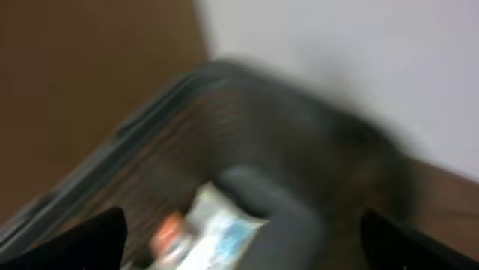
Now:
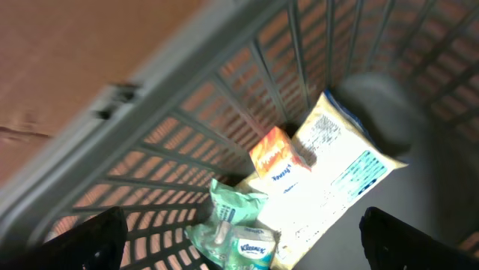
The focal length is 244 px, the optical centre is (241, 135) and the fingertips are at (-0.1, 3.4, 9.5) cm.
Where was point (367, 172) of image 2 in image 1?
[239, 234]
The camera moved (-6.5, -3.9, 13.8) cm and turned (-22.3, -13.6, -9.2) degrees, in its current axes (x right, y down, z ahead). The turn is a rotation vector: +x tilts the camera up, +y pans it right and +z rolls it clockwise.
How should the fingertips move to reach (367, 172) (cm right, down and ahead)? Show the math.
Same point in image 1: (239, 234)
Lens distortion: small
With the camera's turn undone = (239, 234) rotated by (22.3, 13.6, 9.2) degrees = (289, 138)
Parallax in x = 289 - 367 = -78 px
Pixels from centre = 289 - 241 = 48 px
Depth = (focal length * move right - pixels from centre * move ahead) / parallax = (244 * (-6.5) - 48 * 13.8) / (-78) = (-1586 - 662.4) / (-78) = -2248.4 / (-78) = 28.8 cm
Right of the camera: about 15.0 cm
Down from the camera: about 4.5 cm
From the fingertips = (right, down, depth) - fingertips = (15.0, 4.5, 28.8) - (-0.1, 3.4, 9.5) = (15.1, 1.1, 19.3) cm
If I closed now, would that point be between the fingertips? no
